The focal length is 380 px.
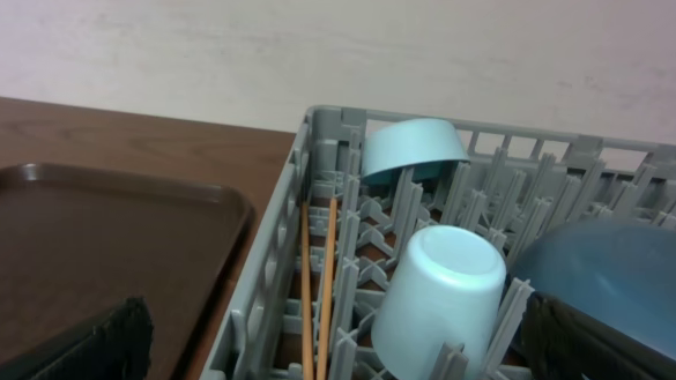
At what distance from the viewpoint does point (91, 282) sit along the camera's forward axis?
12.02 inches

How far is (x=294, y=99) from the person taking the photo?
0.60 m

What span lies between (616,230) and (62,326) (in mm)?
411

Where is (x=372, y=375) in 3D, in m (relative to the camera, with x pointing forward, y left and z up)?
(0.239, -0.022, -0.119)

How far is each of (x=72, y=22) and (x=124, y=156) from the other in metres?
0.26

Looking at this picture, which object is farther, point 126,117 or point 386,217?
point 126,117

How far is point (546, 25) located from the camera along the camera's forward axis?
20.39 inches

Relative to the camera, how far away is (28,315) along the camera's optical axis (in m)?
0.27

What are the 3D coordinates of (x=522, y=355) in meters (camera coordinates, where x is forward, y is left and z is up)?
(0.278, -0.136, -0.122)

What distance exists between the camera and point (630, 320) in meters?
0.21

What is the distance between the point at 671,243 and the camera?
26.6 centimetres

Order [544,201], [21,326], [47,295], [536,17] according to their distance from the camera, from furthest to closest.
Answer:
[536,17]
[544,201]
[47,295]
[21,326]

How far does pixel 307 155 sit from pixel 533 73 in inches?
14.53

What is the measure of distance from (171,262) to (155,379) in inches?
4.53

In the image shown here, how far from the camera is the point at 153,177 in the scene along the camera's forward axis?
43.6 centimetres

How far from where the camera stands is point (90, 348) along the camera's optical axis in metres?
0.07

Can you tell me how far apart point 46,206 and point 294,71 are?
0.37 meters

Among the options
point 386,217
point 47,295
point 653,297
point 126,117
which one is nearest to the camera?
point 653,297

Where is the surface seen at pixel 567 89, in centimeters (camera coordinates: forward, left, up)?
(55.5, -33.7, 14.7)

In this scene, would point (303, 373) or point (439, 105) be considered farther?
point (439, 105)

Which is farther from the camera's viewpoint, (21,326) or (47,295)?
(47,295)

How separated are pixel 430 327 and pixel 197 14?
1.779 ft

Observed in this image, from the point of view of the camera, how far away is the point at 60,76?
609mm
